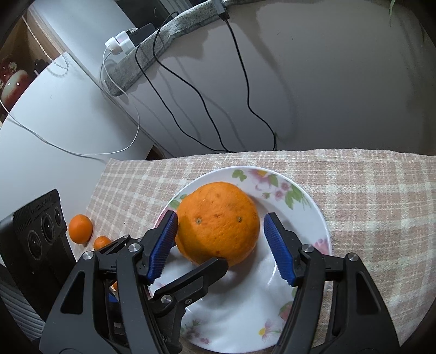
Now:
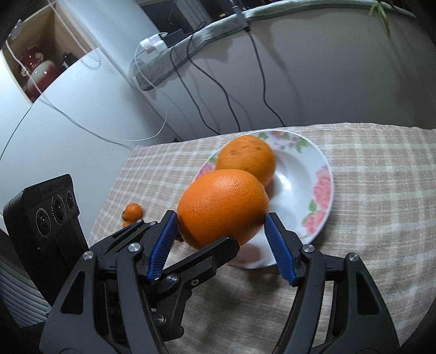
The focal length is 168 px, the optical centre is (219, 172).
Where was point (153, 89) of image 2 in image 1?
[123, 94]
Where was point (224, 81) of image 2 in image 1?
[200, 82]
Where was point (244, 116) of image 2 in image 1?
[226, 123]
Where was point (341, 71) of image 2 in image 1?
[347, 70]
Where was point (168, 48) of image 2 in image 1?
[135, 46]
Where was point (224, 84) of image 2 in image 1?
[200, 85]
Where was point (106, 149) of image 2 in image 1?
[77, 166]
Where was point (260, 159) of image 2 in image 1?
[226, 233]
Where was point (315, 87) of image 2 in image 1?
[313, 89]
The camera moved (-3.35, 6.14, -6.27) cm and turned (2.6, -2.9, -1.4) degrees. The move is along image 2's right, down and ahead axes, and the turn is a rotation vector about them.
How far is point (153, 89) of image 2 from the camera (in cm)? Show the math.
Match in image 1: (123, 94)
Lens distortion: too large to triangulate
Depth by eye: about 49.9 cm
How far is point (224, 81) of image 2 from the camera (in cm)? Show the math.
Match in image 1: (200, 82)
Lens distortion: too large to triangulate
Depth by eye: about 40.6 cm
